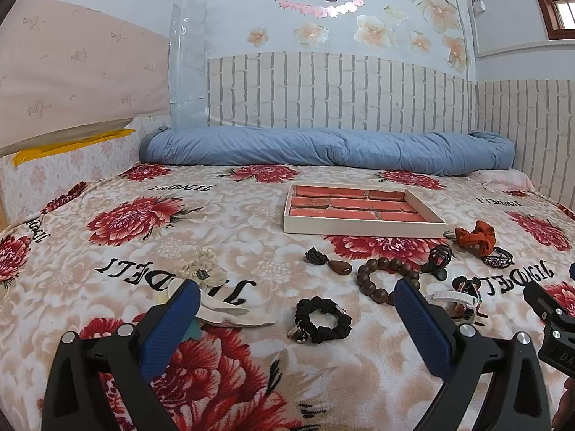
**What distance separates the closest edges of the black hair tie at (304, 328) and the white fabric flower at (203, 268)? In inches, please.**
~4.1 in.

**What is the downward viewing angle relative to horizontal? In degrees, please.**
~24 degrees.

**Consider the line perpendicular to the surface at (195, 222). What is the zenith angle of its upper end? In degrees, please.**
~0 degrees.

